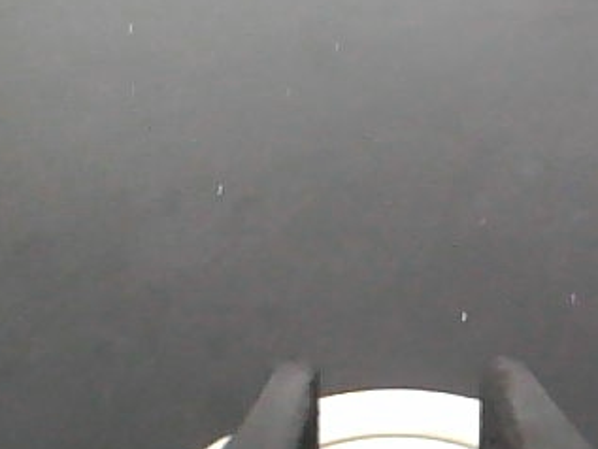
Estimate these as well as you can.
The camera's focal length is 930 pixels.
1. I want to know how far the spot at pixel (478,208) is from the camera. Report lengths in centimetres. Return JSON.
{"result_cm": 34}
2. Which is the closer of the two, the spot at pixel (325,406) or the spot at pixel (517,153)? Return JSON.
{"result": "spot at pixel (325,406)"}
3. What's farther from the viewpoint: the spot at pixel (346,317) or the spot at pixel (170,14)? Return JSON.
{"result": "spot at pixel (170,14)"}
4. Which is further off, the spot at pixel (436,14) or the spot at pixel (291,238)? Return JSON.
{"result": "spot at pixel (436,14)"}
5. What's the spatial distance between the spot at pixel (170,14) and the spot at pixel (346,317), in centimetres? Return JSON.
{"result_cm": 27}
